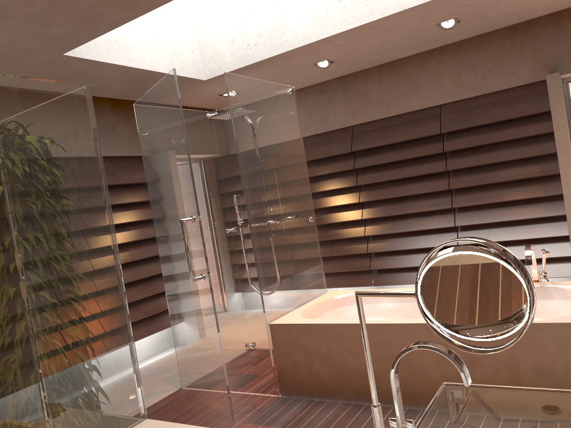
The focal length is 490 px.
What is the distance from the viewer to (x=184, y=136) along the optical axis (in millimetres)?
3022

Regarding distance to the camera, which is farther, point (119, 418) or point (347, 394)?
point (347, 394)

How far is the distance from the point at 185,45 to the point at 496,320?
13.5 ft

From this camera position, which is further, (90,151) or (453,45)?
(453,45)

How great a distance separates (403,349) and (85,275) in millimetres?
1087

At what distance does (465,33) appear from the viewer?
4.37m

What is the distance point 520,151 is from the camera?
4.61 m

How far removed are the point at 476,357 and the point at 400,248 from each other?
2703 mm

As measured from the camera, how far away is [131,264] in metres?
4.89

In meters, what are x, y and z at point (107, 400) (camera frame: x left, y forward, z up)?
(0.59, 1.64, -0.62)

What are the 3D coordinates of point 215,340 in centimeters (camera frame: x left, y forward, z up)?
(44, 310, -80)

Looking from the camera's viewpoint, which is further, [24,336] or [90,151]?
[90,151]

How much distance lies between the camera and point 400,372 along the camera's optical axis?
2.86 m

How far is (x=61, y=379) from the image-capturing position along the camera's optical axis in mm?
1513

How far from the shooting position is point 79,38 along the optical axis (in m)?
3.08

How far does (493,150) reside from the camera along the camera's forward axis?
4751 mm

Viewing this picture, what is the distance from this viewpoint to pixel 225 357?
425 centimetres

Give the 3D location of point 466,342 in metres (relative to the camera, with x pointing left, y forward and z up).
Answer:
(-0.97, 2.64, -0.69)

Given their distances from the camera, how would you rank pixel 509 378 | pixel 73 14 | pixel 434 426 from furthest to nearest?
pixel 73 14
pixel 509 378
pixel 434 426

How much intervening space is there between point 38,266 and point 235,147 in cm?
301

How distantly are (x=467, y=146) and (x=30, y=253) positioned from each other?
14.0ft

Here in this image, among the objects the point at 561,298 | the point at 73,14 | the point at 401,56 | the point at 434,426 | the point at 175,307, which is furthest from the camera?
the point at 401,56

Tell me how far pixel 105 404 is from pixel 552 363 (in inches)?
81.7
